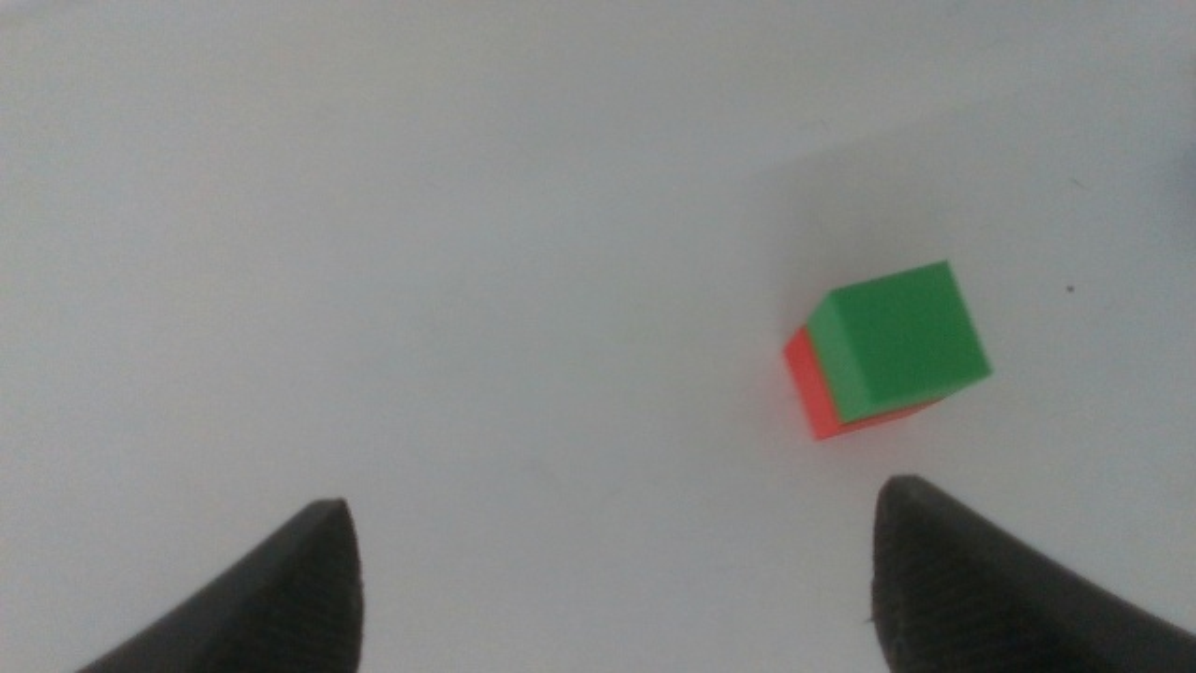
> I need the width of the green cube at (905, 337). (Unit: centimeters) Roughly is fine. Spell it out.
Six centimetres
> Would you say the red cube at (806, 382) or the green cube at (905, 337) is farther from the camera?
The red cube
